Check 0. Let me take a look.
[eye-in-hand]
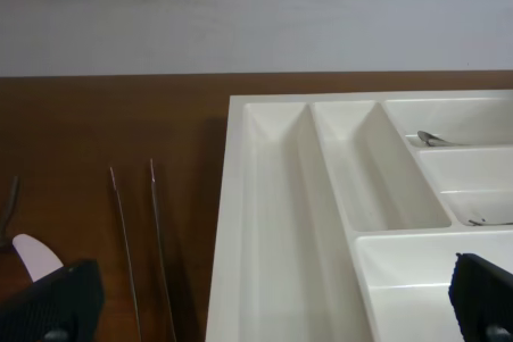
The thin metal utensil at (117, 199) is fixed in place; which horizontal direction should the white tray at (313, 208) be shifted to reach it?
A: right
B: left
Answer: B: left
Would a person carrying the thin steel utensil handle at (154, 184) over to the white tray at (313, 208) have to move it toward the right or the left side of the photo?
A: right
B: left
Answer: A: right
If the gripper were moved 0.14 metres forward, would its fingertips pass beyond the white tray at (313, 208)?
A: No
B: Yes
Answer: A: No
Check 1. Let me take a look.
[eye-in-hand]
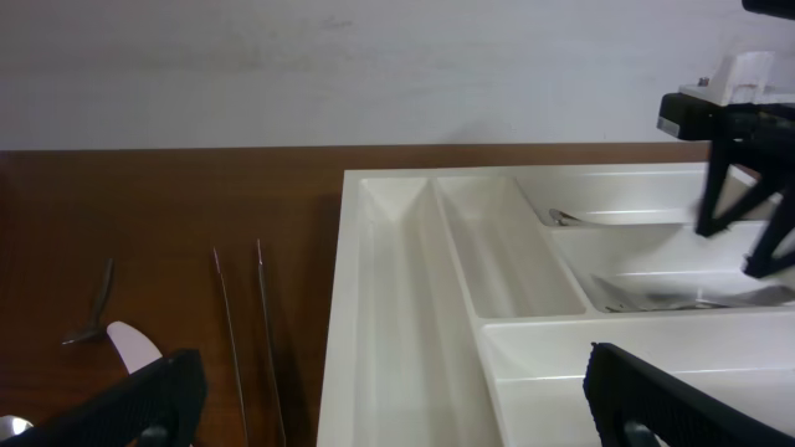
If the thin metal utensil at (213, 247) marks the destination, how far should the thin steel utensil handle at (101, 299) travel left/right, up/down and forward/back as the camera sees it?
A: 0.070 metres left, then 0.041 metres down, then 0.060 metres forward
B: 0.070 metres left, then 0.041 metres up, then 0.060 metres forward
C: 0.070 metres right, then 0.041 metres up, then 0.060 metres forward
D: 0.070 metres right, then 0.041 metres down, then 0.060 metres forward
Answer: C: 0.070 metres right, then 0.041 metres up, then 0.060 metres forward
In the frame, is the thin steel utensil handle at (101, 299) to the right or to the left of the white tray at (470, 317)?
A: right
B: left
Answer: B: left
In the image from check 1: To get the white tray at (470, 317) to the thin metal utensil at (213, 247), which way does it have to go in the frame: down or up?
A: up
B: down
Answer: A: up
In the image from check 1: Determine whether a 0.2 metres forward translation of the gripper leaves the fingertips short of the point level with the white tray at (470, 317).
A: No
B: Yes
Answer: A: No
